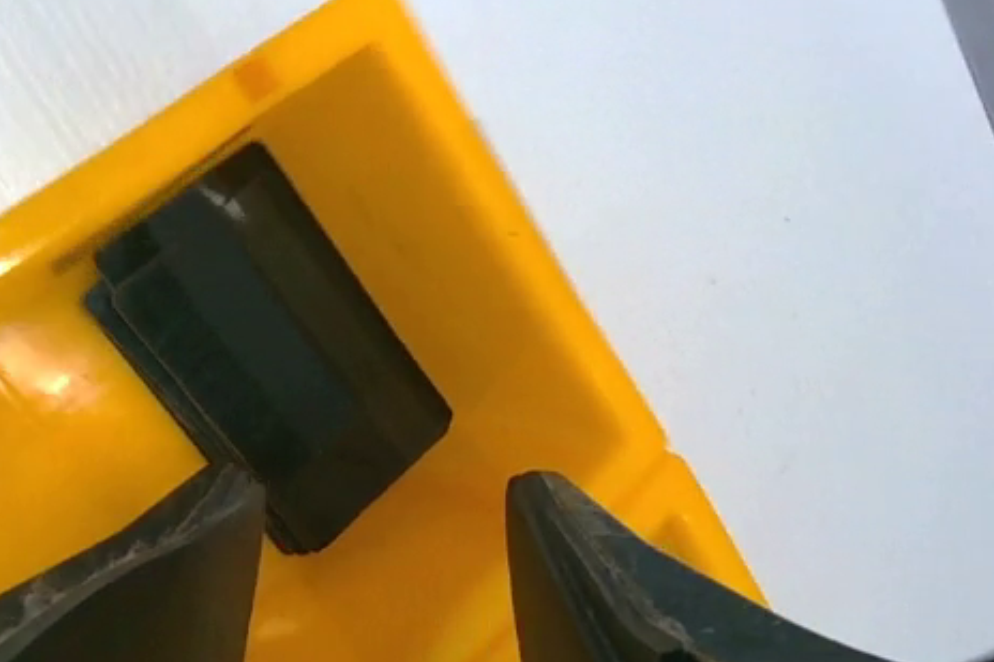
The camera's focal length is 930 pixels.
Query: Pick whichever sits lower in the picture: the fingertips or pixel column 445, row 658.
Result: In the picture, pixel column 445, row 658 appears lower than the fingertips.
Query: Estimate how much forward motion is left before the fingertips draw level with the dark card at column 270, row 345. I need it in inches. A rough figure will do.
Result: Looks like 3 inches.
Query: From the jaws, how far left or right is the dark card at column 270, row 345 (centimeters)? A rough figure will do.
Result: Roughly 3 centimeters left for the dark card at column 270, row 345.
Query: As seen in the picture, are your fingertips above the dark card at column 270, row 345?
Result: No.
